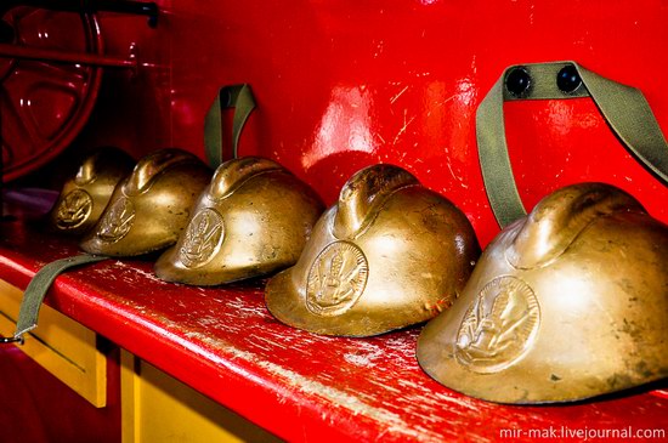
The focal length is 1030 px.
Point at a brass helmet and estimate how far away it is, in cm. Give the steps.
Pixel: (377, 260)
Endpoints: (275, 316), (459, 211)
Size in pixels = sqrt((459 - 275)^2 + (316 - 211)^2) = 212 px
True size ≈ 26.7 cm
Depth = focal length * true size / size in pixels = 1030 * 26.7 / 212 = 129.7 cm
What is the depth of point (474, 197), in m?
1.494
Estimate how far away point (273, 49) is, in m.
1.876
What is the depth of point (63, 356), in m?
1.835
